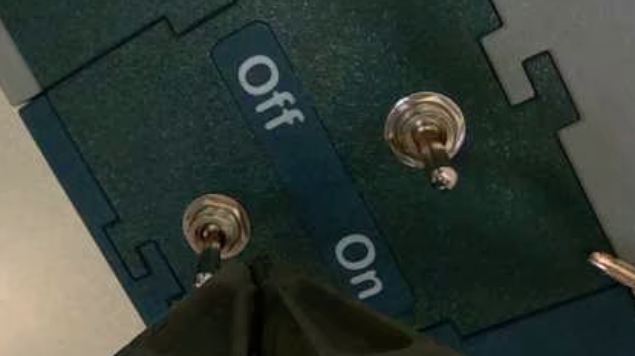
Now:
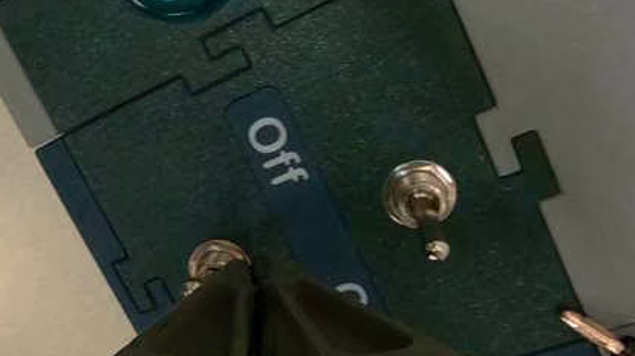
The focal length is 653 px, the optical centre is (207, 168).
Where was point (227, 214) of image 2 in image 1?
[220, 165]
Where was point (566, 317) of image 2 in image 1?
[596, 259]
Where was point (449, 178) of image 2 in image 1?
[456, 108]
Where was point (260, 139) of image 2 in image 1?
[251, 80]
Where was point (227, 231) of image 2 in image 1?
[221, 184]
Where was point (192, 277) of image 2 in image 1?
[186, 238]
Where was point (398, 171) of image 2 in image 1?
[401, 105]
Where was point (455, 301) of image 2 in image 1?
[471, 249]
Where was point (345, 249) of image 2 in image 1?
[348, 197]
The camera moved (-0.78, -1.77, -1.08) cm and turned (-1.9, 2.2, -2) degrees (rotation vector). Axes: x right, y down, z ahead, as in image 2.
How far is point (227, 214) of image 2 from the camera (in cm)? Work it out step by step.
Same point in image 1: (220, 165)
Lens distortion: small
Corrected for the turn = (220, 165) rotated by (1.9, -2.2, 2) degrees = (195, 143)
Disparity in y = 143 - 214 = -71 px
Pixels from centre = 143 - 168 = -25 px
Depth = (focal length * move down - pixels from centre * move ahead) / disparity = (653 * (-1.77) - (-25) * (-1.08)) / (-71) = (-1155.81 - 27) / (-71) = -1182.81 / (-71) = 16.7 cm
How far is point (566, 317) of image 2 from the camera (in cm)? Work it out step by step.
Same point in image 1: (596, 259)
Lens distortion: small
Corrected for the turn = (596, 259) rotated by (1.9, -2.2, 2) degrees = (558, 248)
Disparity in y = 248 - 317 = -69 px
Pixels from centre = 248 - 168 = 80 px
Depth = (focal length * move down - pixels from centre * move ahead) / disparity = (653 * (-1.77) - 80 * (-1.08)) / (-69) = (-1155.81 - (-86.4)) / (-69) = -1069.41 / (-69) = 15.5 cm
